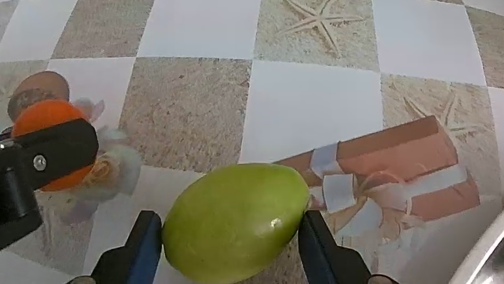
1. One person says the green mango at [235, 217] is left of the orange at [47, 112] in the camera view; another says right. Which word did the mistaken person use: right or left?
left
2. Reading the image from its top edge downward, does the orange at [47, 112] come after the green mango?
no
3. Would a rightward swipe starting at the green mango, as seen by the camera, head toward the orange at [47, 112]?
no
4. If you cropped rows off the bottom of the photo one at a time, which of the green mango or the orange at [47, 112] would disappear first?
the green mango
